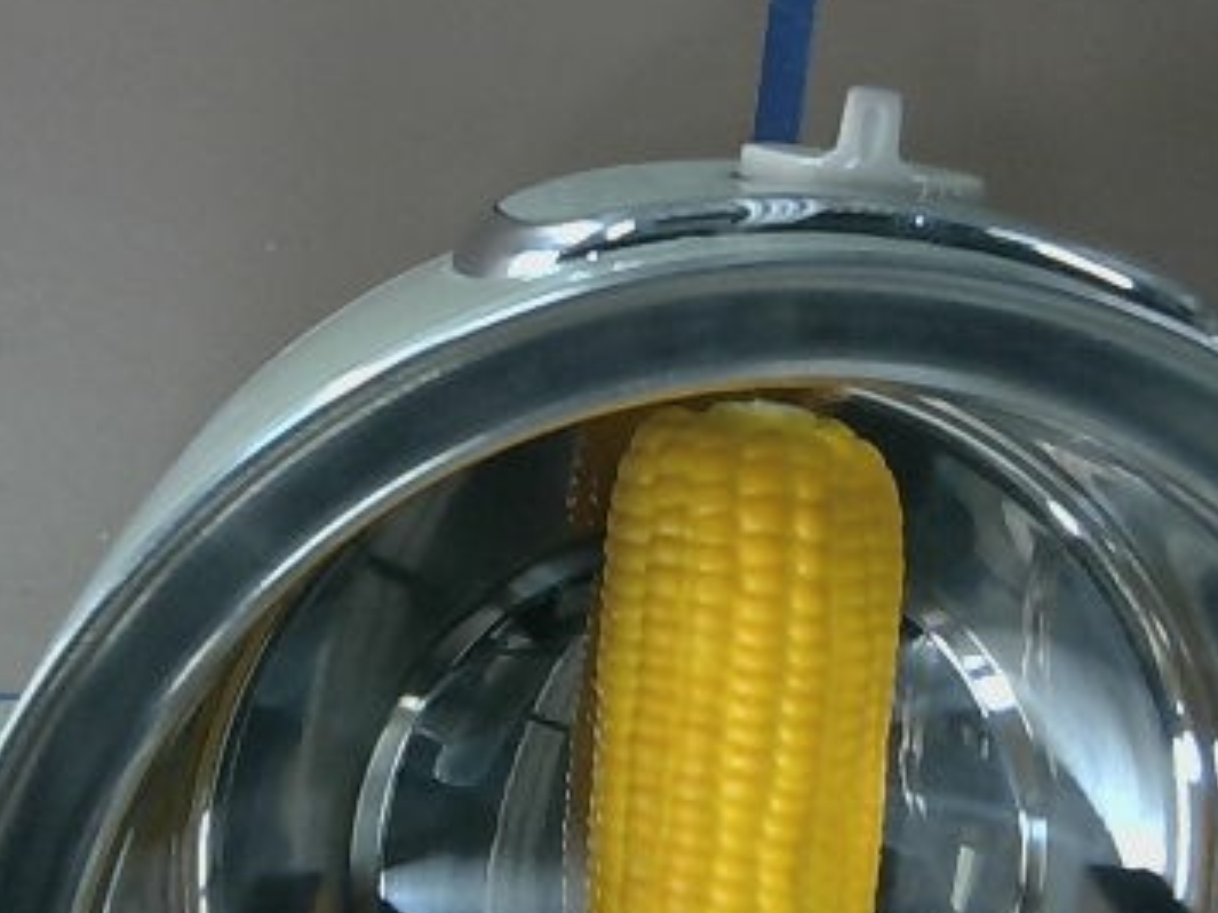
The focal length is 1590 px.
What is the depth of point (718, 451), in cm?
24.9
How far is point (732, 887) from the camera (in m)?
0.25
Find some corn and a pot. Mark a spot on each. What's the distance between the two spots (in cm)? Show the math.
Corn: pixel (756, 557), depth ≈ 24.6 cm
Pot: pixel (1205, 653), depth ≈ 27.2 cm
Gap across the image ≈ 8.2 cm
Depth gap = 27.2 - 24.6 = 2.6 cm
Straight-line distance = √(gap across the image² + depth gap²) = √(8.2² + 2.6²) = 8.6 cm
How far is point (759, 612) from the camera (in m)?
0.24
